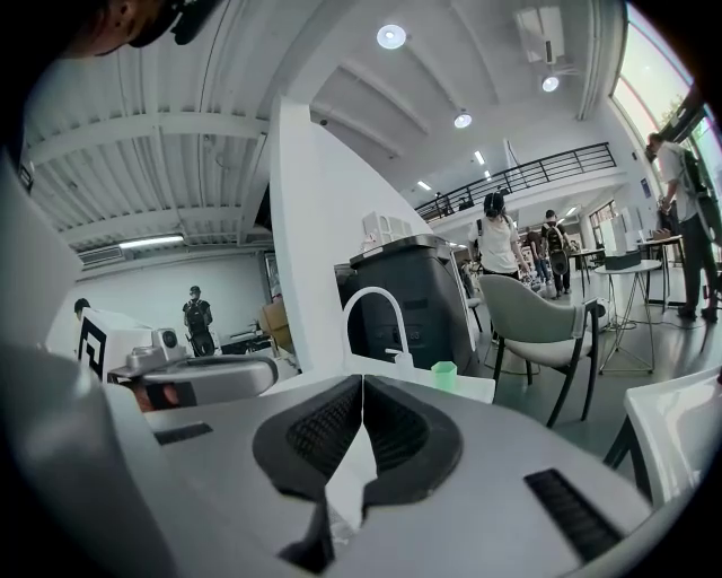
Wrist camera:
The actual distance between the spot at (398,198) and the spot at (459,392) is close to 132.8 in.
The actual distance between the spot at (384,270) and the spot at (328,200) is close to 60.9 in.
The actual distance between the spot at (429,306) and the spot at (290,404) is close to 30.8 in.
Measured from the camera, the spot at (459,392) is 15.6 in away.
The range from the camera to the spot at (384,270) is 34.9 in.
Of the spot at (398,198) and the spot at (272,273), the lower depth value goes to the spot at (272,273).
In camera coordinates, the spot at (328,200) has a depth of 76.2 in.
